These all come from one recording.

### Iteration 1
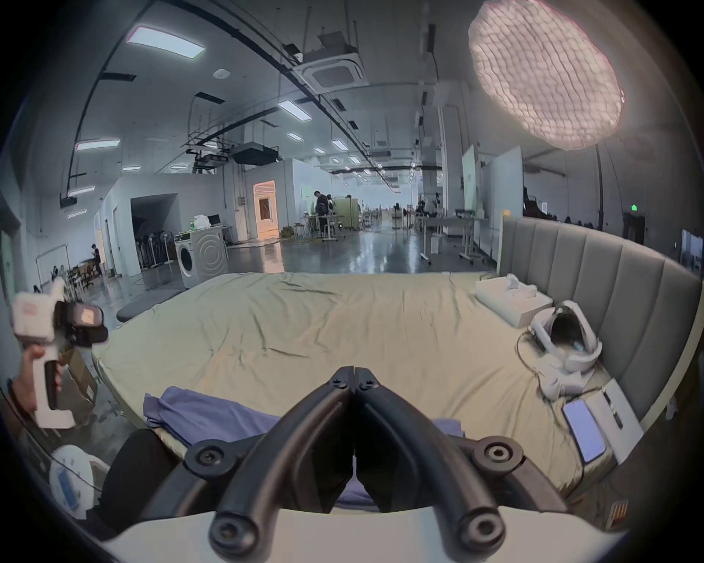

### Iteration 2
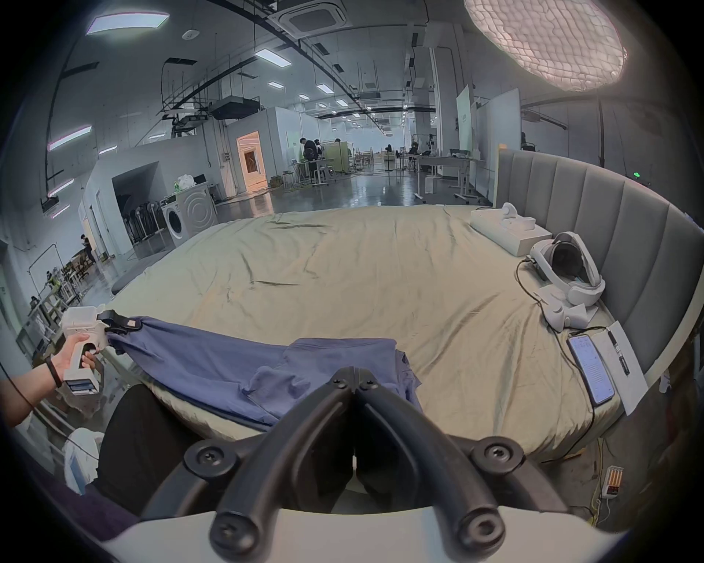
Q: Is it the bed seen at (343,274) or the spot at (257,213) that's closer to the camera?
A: Going with the bed seen at (343,274).
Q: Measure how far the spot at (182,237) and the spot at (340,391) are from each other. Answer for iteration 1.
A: 3.15 metres
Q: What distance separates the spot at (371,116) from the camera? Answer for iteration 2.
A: Roughly 5.40 metres from the viewpoint.
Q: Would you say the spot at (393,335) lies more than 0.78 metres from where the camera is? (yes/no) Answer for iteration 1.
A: No
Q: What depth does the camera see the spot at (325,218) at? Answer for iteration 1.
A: Roughly 6.41 metres from the viewpoint.
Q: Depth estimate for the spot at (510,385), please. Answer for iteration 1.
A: It's about 0.35 metres away.
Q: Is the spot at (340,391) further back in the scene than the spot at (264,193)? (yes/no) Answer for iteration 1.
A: No
